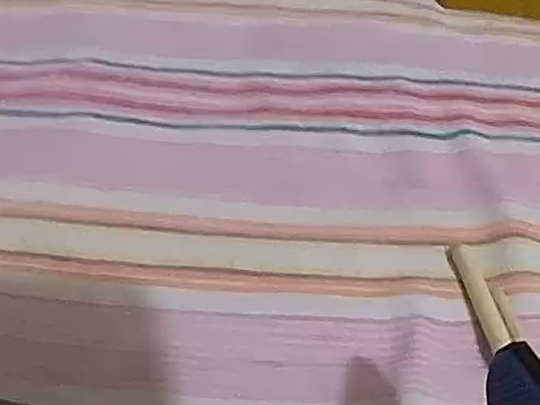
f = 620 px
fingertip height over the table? 2.6 cm.
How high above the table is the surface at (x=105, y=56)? 0.0 cm.
